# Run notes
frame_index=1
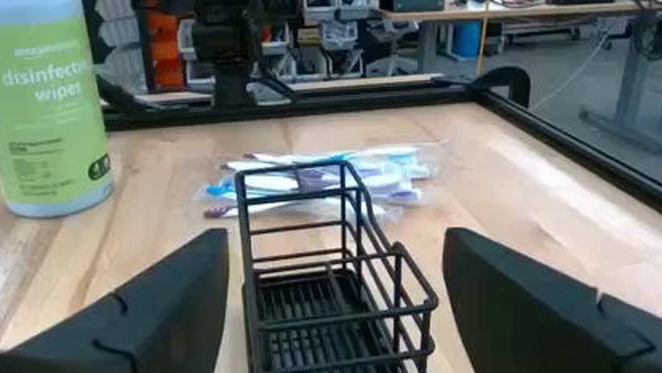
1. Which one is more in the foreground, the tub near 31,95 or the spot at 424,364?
The spot at 424,364
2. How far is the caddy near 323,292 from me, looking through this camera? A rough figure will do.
38 centimeters
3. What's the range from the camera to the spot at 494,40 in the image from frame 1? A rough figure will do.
486 centimeters
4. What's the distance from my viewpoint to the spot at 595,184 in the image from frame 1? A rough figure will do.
55 centimeters
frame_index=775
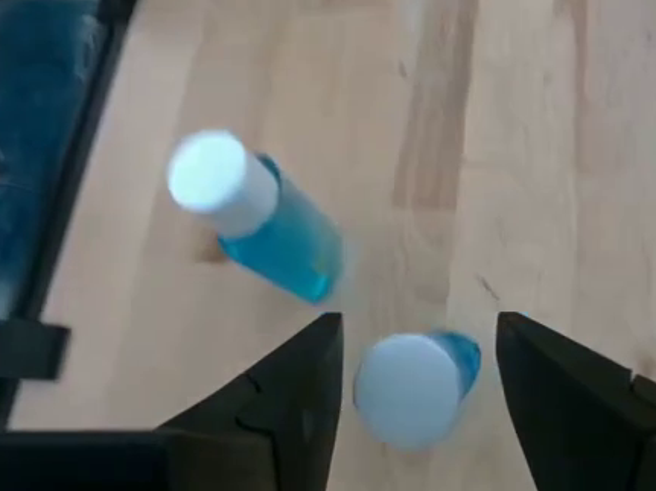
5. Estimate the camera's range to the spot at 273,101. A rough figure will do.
25 centimeters
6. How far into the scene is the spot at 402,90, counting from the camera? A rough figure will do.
23 centimeters
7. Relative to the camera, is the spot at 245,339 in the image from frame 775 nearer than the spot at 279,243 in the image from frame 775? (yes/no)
No
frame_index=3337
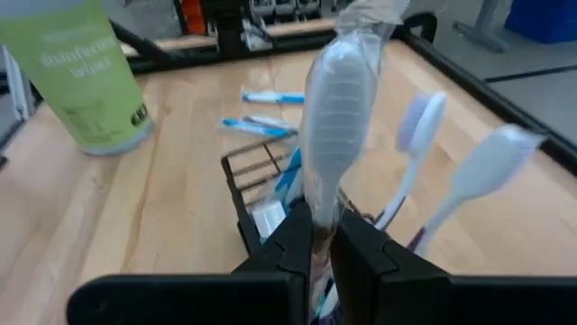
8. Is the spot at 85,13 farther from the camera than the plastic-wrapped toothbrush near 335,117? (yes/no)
Yes
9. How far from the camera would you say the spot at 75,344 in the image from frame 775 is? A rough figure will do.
24 centimeters
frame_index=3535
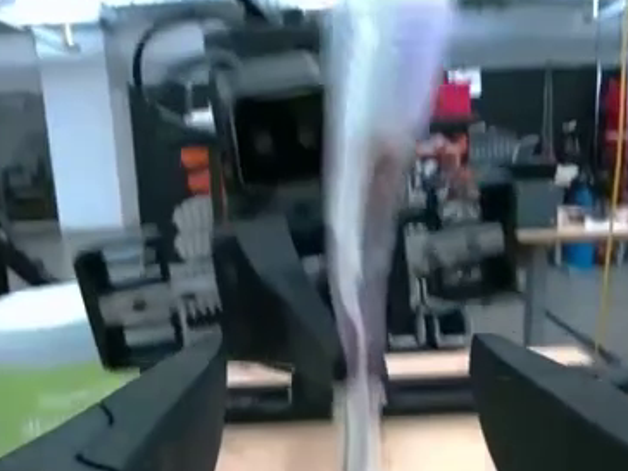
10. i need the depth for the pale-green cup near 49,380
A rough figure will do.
35 centimeters
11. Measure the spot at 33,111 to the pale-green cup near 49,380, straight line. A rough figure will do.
519 centimeters
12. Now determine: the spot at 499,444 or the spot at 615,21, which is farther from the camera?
The spot at 615,21
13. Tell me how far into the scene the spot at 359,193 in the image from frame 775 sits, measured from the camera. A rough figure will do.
22 centimeters
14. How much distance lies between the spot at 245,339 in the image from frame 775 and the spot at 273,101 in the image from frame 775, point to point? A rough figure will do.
12 centimeters
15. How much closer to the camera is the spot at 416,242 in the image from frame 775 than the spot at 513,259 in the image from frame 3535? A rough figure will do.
5 centimeters
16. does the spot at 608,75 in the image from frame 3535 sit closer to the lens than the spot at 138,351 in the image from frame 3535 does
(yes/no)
No
